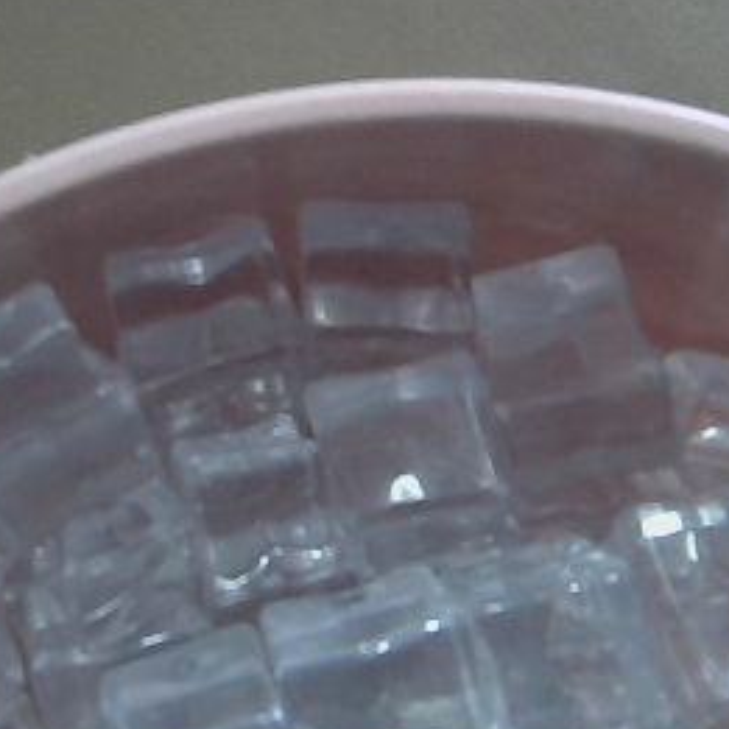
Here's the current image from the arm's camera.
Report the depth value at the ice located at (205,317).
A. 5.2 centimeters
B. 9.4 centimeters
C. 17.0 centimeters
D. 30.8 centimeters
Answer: C.
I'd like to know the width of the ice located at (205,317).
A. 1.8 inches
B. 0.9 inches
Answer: B.
